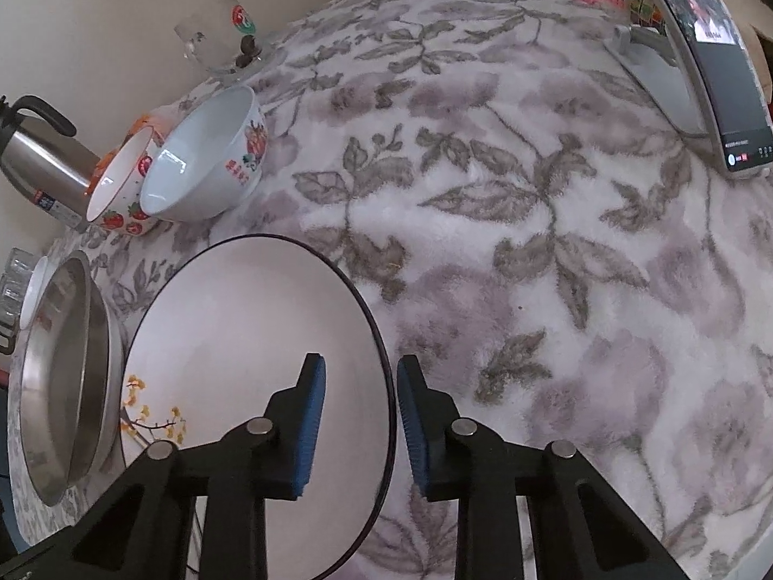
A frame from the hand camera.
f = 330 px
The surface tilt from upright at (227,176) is 17 degrees.
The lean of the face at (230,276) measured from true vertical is 51 degrees.
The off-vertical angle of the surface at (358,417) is 57 degrees.
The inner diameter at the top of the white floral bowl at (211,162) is 0.11 m.
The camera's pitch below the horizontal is 62 degrees.
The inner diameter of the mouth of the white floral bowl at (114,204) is 0.11 m.
